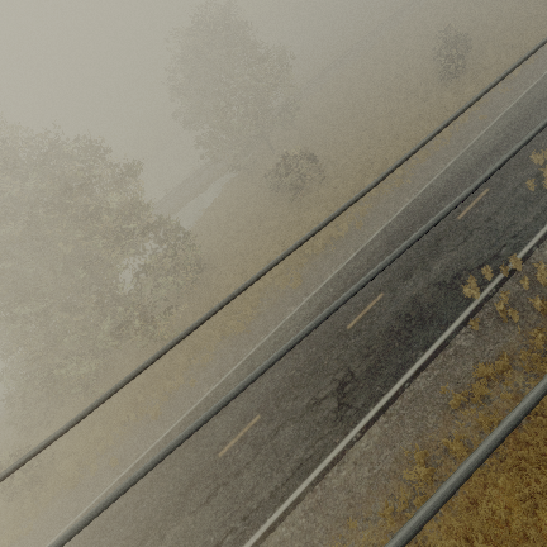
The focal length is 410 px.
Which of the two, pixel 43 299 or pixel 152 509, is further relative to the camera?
pixel 43 299

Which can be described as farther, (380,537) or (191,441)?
(191,441)

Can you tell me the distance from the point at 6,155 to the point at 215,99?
1890 centimetres

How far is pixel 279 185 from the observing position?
99.0 feet

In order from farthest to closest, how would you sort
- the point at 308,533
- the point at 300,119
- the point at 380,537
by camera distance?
the point at 300,119
the point at 308,533
the point at 380,537

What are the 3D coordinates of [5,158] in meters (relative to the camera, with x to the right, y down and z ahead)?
(-11.90, -5.23, 18.14)

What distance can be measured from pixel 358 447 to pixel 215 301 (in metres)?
14.3

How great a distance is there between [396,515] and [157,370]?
51.7ft

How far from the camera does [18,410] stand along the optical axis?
1056 inches

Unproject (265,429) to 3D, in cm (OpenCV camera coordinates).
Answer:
(-26, 610, 1714)

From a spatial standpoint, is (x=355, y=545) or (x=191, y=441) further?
(x=191, y=441)

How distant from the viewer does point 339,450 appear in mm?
14862

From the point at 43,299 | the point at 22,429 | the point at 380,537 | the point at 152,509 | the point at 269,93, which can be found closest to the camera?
the point at 380,537

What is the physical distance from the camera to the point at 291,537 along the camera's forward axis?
14.1 m

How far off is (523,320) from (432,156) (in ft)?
43.0

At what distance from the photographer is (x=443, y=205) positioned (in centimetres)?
1981
